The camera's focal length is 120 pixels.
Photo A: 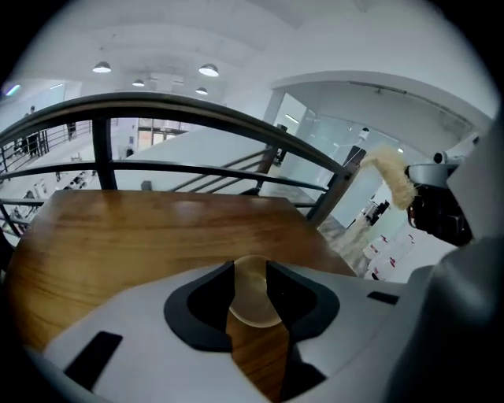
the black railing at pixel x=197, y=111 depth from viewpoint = 294mm
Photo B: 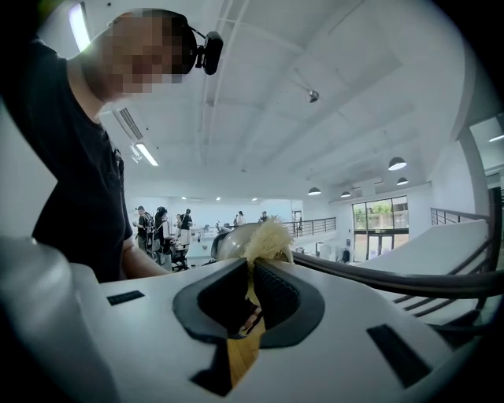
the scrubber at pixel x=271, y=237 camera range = 113mm
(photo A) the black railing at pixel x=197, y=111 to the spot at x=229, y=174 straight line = 273mm
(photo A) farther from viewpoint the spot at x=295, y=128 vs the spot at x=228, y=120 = the spot at x=295, y=128
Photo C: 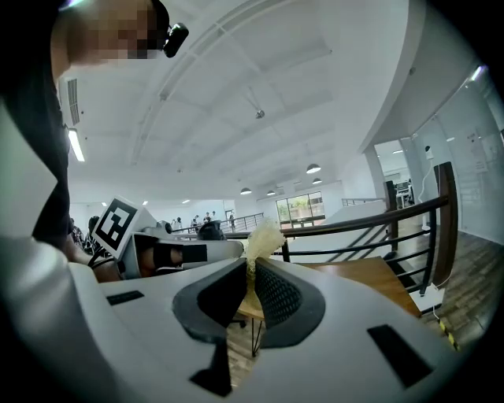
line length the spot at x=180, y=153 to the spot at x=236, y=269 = 4674mm
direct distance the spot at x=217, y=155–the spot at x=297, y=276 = 4901mm
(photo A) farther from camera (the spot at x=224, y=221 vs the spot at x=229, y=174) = the spot at x=229, y=174
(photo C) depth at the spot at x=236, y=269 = 94mm
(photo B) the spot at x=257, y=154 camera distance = 4223mm
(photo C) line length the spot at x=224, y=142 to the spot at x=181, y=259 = 4262mm
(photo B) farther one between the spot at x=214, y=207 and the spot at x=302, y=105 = the spot at x=214, y=207
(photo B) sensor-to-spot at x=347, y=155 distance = 3744mm
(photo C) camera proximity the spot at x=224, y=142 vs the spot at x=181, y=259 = the spot at x=181, y=259
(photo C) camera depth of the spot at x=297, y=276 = 69mm
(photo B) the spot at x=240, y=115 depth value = 2561mm
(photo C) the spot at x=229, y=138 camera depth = 3585mm
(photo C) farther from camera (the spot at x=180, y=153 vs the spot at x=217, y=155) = the spot at x=217, y=155
